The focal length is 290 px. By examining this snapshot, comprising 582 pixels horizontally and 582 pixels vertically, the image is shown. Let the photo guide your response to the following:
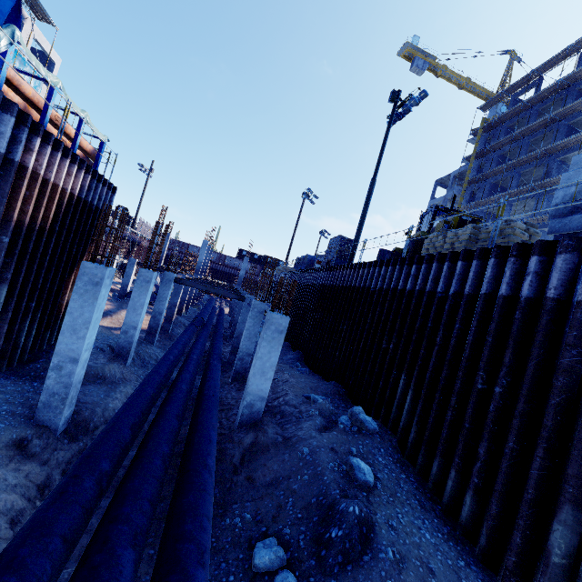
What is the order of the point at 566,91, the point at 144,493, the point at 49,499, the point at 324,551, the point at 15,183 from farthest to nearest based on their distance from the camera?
the point at 566,91 > the point at 15,183 > the point at 324,551 > the point at 144,493 > the point at 49,499

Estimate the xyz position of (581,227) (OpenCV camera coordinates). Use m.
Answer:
(5.99, -1.30, 6.00)

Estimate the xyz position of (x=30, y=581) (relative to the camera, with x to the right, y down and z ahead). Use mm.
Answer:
(-2604, 2904, 2908)

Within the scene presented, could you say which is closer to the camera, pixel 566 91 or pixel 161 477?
pixel 161 477

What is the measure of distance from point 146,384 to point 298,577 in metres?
5.65

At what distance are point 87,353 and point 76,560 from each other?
449cm

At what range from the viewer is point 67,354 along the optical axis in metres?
7.36

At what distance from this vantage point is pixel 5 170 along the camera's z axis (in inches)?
286

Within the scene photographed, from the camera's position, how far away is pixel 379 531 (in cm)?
520

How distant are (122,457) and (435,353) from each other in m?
7.61

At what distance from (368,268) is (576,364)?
28.7 ft

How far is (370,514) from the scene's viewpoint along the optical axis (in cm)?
550

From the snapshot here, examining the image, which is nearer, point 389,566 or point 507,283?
point 389,566

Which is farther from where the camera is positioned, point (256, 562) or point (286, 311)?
point (286, 311)

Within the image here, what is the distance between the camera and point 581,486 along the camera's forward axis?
176 inches

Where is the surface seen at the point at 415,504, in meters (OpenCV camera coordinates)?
(2.70, 4.63, 6.32)

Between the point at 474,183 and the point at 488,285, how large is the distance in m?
43.5

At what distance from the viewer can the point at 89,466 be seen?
4.52m

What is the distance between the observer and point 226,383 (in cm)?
1336

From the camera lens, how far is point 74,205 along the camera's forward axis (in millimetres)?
10617

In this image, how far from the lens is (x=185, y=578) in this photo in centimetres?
330

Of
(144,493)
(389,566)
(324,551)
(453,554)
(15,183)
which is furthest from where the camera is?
(15,183)

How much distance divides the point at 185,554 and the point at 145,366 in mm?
12717
